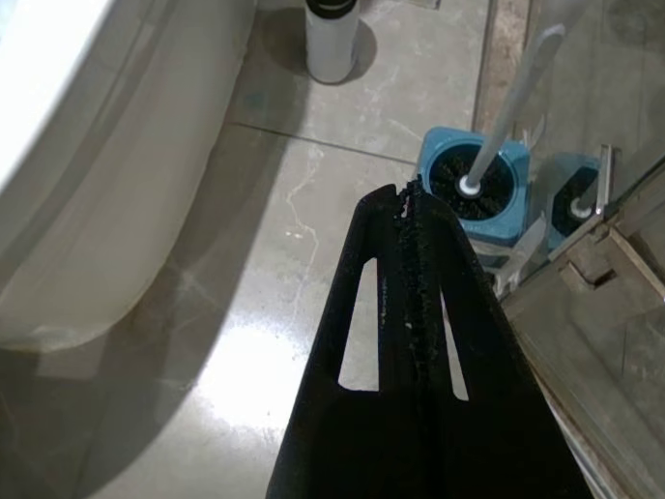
Q: How far is point (78, 44) from point (192, 288)? In centimeters, please. Leave out the unit.
A: 38.8
Q: How far is point (262, 45) from point (190, 287)? In centimeters, please. Leave out the unit.
A: 31.7
Q: How far is point (211, 325) from point (140, 429)? In centimeters, please. Leave out the unit.
A: 12.7
Q: How far away from the viewer does point (262, 45) sit? In centimeters, please. Leave out the unit.
A: 76.9
Q: 41 centimeters: is point (192, 288) farther than that from the camera?
A: yes
Q: What's the distance from my viewpoint to point (140, 429)? In centimeters, please. Leave out the unit.
A: 64.0
Q: Measured from the camera, is point (78, 44) farther than point (211, 325)?
A: no
Q: How much distance separates the camera from point (190, 287)? In centimeters, please. Leave out the unit.
A: 68.0
